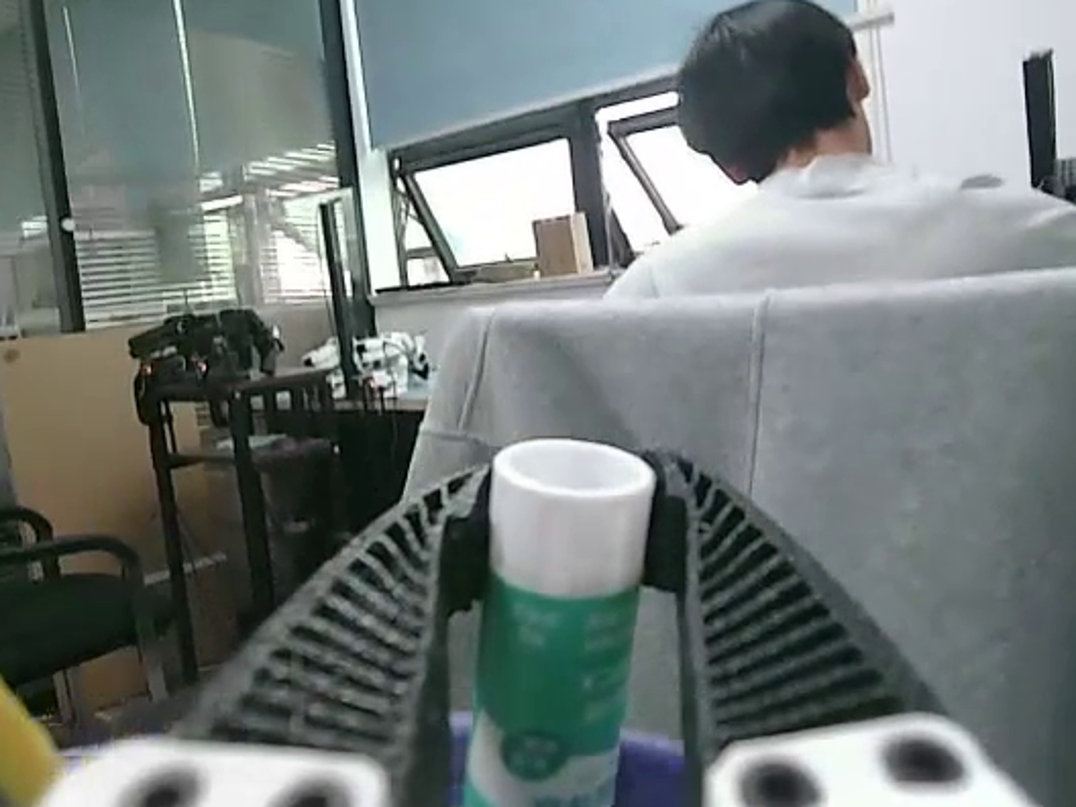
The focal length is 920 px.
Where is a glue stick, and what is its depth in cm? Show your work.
Location: (551, 661)
Endpoints: (479, 626), (631, 640)
Size in the image = sqrt((631 - 479)^2 + (640 - 626)^2) = 153 px
Physical size ≈ 2.0 cm
Depth = focal length * physical size / size in the image = 920 * 2.0 / 153 = 12.0 cm
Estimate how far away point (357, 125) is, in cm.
335.2
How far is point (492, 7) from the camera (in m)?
2.929
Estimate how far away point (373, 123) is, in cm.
331.3
